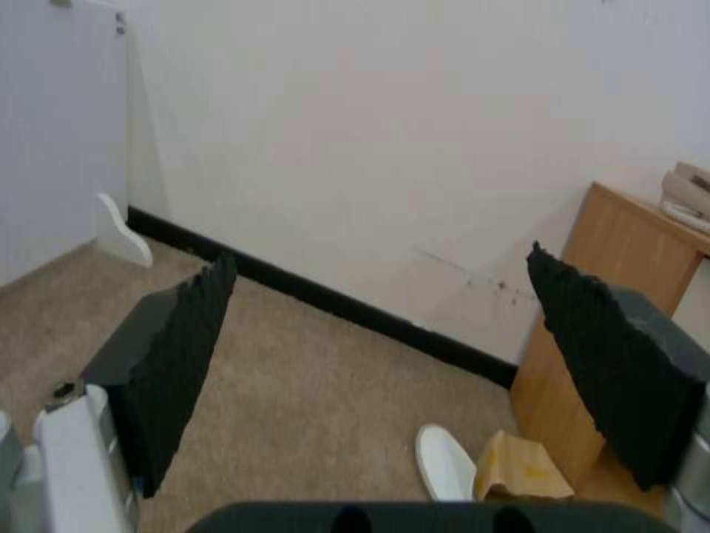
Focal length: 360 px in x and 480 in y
Give the depth of the spot at pixel x=404, y=89 relative to the camera. Tell me briefly.
Depth: 777 mm.
Estimate how far from the lens the spot at pixel x=70, y=139 is. Tell me briefly.
I'd estimate 739 mm.
Quick check: how far is the spot at pixel x=468, y=212 from the spot at pixel x=70, y=139? Tell me briefly.
Around 868 mm.
Let me know the depth of the spot at pixel x=381, y=395. Tell me briefly.
786 mm.
